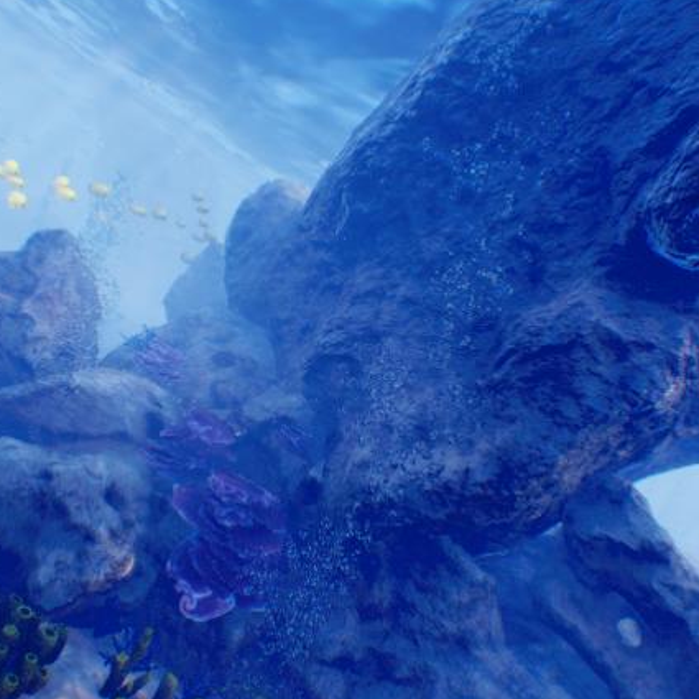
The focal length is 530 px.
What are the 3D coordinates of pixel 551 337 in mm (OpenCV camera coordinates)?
(2478, -143, 6582)

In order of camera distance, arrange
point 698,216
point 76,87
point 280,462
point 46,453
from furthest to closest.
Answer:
1. point 76,87
2. point 280,462
3. point 46,453
4. point 698,216

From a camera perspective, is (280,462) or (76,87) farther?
(76,87)

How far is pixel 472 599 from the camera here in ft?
23.2

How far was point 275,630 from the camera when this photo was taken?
7579mm

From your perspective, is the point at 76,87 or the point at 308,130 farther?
the point at 76,87

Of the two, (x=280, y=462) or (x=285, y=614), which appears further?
(x=280, y=462)

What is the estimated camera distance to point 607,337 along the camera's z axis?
6.31 m

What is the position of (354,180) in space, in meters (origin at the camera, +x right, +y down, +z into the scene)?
(0.08, -3.30, 10.23)

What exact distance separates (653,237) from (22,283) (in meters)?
10.3

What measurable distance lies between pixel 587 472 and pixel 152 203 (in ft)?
131

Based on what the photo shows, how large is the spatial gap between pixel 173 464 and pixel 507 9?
880 centimetres

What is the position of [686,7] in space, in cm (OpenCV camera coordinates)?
(399, -406, 637)

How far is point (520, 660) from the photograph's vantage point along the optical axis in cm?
694

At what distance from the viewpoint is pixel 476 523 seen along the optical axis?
6.62 meters

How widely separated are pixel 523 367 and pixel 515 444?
101 cm

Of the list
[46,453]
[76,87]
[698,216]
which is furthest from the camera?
[76,87]

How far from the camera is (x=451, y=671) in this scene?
673 cm

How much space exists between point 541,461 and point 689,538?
55.2 m

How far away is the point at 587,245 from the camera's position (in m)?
7.05

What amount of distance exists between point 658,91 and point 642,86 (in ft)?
0.88

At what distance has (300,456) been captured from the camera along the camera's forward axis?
8926 millimetres

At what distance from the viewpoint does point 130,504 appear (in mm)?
7381
